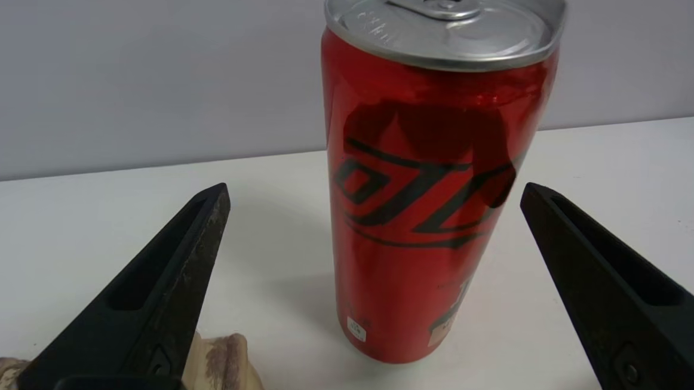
Based on this photo, what's the distance between the surface at (217, 105) and the can @ (432, 225)? (Unit: centimetres) Round it.
Answer: Looks like 20 centimetres.
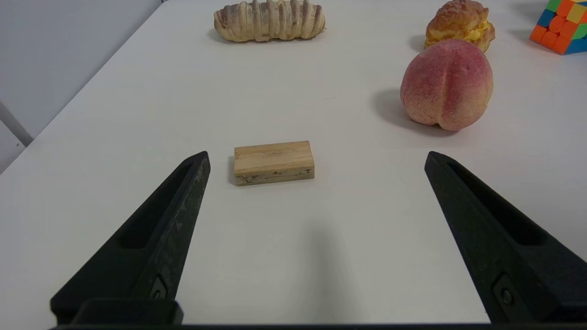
Based on this photo, what's the distance between the long ridged bread roll @ (269, 20) and the crusty cream puff @ (460, 23)? (Unit: centimetres) Round it.
Answer: Looks like 23 centimetres.
